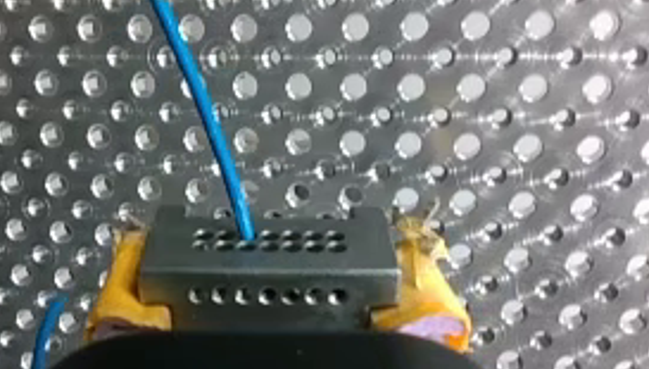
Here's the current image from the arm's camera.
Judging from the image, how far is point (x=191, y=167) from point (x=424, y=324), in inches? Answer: About 7 in
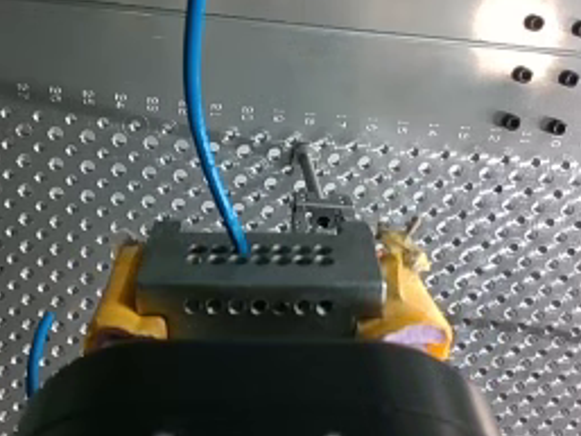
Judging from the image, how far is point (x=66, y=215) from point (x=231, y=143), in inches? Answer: About 5 in
